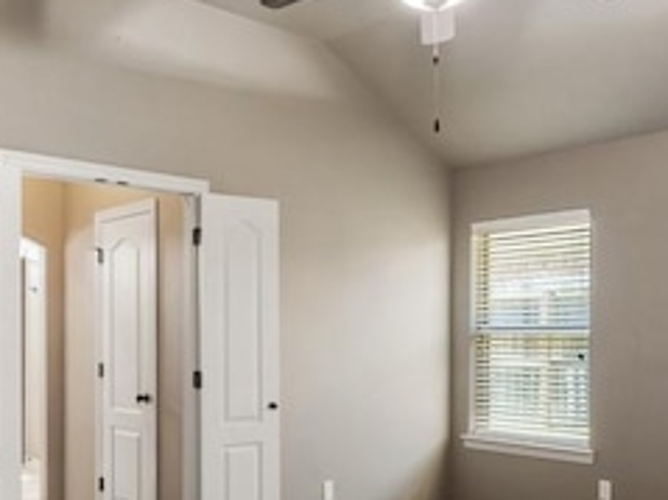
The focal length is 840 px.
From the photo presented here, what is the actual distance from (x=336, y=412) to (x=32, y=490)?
3.62 meters

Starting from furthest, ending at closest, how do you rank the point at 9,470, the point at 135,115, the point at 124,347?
the point at 124,347, the point at 135,115, the point at 9,470

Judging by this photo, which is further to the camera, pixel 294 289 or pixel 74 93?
pixel 294 289

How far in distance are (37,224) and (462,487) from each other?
3.67 m

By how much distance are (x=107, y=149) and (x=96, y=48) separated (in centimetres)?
49

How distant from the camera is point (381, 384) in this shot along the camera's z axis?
551 centimetres

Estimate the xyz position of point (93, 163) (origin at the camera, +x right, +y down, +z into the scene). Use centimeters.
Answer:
(-119, -41, 425)

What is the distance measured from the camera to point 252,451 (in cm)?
466

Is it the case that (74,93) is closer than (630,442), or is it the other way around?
(74,93)

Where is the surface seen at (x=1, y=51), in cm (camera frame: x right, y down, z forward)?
(-152, -88, 399)

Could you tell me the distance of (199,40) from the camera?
187 inches

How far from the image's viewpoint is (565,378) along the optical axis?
5491 mm

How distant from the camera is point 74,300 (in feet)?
19.7

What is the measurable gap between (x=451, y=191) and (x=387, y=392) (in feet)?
5.24

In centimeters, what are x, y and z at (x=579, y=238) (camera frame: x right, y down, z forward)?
(160, -5, 550)

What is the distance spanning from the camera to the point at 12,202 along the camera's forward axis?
3.81 meters

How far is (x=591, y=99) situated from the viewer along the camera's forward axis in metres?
5.03

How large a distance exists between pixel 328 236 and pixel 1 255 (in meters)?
2.12

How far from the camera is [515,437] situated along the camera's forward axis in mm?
5654

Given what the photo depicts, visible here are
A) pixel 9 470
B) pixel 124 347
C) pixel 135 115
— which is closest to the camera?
pixel 9 470

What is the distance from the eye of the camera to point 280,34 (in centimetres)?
513

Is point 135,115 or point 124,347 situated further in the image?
point 124,347

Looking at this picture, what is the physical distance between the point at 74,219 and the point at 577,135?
11.4 feet
